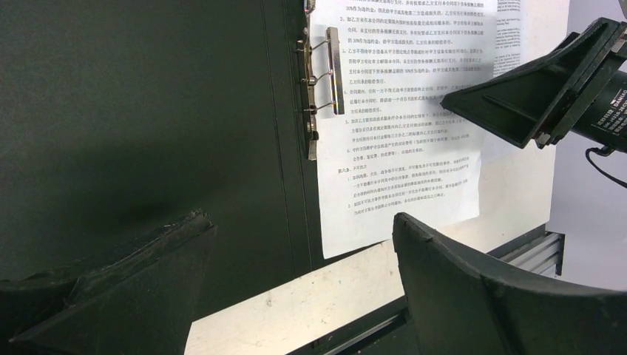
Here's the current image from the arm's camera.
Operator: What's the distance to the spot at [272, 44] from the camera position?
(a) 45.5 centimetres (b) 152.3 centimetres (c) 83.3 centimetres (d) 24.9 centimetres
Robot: d
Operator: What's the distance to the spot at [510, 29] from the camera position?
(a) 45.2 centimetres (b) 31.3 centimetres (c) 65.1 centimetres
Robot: a
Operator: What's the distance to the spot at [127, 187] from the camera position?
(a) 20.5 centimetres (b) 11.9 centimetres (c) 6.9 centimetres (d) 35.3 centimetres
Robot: a
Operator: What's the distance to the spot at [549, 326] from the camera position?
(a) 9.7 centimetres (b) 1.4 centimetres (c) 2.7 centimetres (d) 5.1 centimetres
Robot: d
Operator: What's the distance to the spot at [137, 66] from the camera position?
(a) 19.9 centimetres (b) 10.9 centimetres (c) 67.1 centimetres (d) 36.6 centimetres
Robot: a
